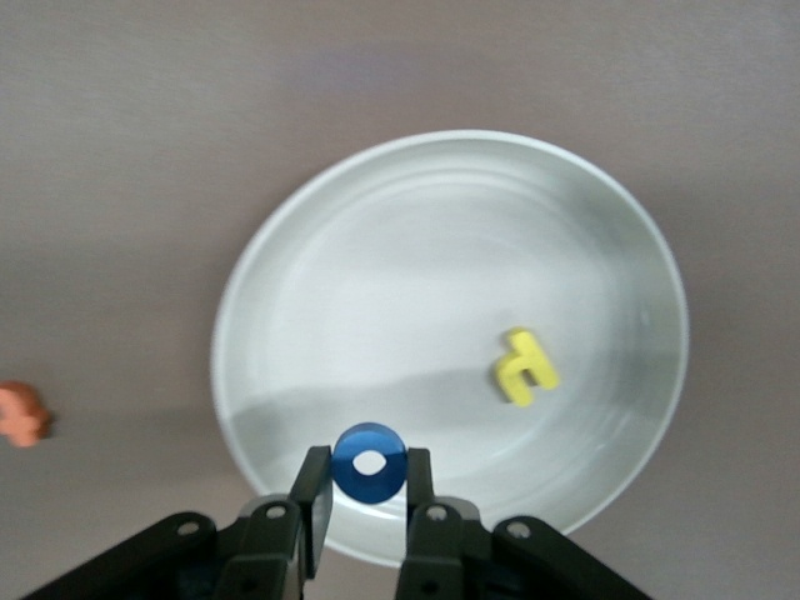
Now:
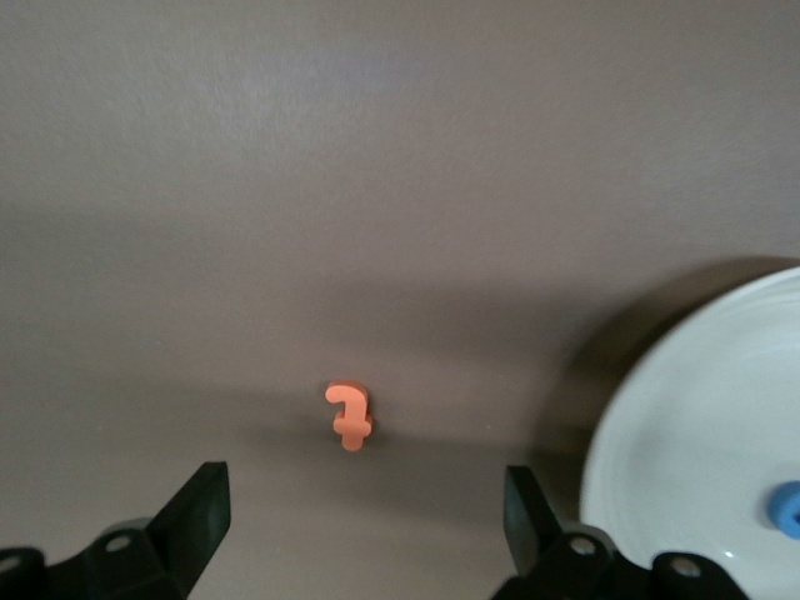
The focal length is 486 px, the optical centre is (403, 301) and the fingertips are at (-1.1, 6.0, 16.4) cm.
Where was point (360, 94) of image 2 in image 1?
out of view
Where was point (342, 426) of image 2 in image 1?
[7, 426]
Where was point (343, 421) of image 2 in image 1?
[7, 422]
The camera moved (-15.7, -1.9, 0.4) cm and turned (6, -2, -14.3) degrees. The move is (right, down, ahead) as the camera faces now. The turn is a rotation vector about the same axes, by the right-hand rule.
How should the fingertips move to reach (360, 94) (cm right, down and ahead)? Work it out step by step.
Same point in image 1: out of view, so can't triangulate
Depth ≈ 19.2 cm
Right of the camera = (x - centre x) · depth / focal length = (360 - 403) · 19.2 / 486 = -1.7 cm
Down from the camera = (y - centre y) · depth / focal length = (94 - 301) · 19.2 / 486 = -8.2 cm
Offset = (right, down, depth) - fingertips = (-1.7, -8.2, 19.2) - (-1.1, 6.0, 16.4) = (-0.6, -14.2, 2.8) cm
Would closing now pinch that exact spot? no
